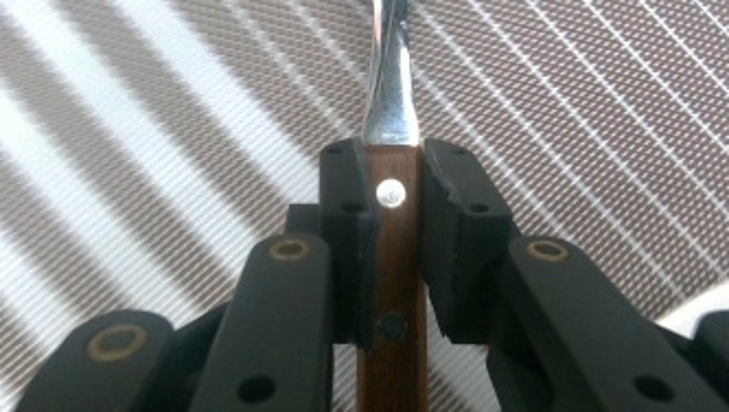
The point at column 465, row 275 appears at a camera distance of 8.4 centimeters.
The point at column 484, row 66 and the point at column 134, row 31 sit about 9.2 centimeters from each other.
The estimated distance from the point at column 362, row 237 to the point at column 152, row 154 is 6.6 centimeters.
